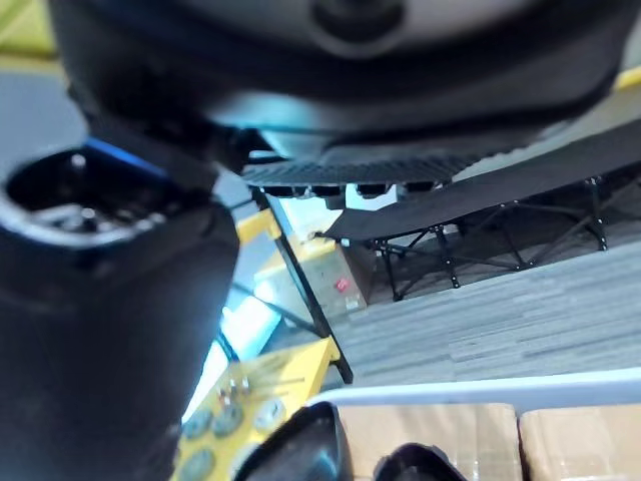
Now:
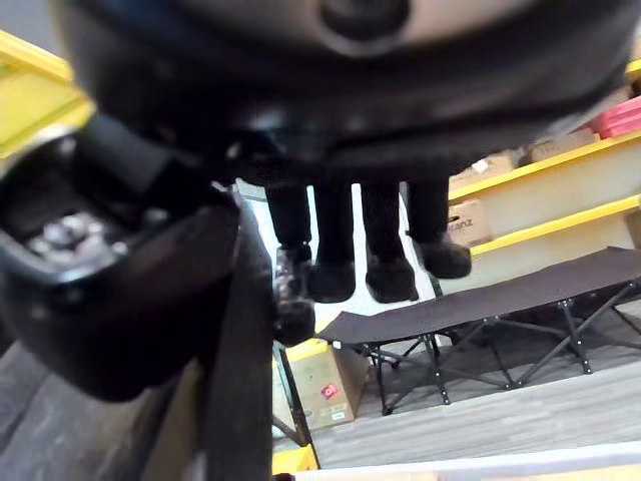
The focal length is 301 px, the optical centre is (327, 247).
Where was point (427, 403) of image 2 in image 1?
[437, 287]
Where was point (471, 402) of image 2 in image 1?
[481, 284]
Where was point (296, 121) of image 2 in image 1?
moved
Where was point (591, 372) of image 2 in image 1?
[606, 248]
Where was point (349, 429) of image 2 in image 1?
[363, 315]
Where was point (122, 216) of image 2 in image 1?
moved
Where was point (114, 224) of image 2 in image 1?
moved
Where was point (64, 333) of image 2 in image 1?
on the gripper
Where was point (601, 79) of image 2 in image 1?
on the gripper
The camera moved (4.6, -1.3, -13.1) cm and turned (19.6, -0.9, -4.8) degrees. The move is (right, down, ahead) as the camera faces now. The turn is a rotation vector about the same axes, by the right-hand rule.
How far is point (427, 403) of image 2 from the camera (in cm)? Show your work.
Same point in image 1: (437, 287)
Lens distortion: small
With the camera's turn undone = (437, 287) rotated by (-19.6, 0.9, 4.8) degrees = (447, 413)
Shift in x = 447 - 427 = 20 px
Pixels from centre = 447 - 327 = 120 px
Depth = (focal length * move right - pixels from centre * move ahead) / shift = (301 * 4.6 - 120 * (-13.1)) / 20 = (1384.6 - (-1572)) / 20 = 2956.6 / 20 = 147.8 cm
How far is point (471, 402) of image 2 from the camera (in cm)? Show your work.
Same point in image 1: (481, 284)
Lens distortion: small
With the camera's turn undone = (481, 284) rotated by (-19.6, 0.9, 4.8) degrees = (497, 414)
Shift in x = 497 - 471 = 26 px
Pixels from centre = 497 - 327 = 170 px
Depth = (focal length * move right - pixels from centre * move ahead) / shift = (301 * 4.6 - 170 * (-13.1)) / 26 = (1384.6 - (-2227)) / 26 = 3611.6 / 26 = 138.9 cm
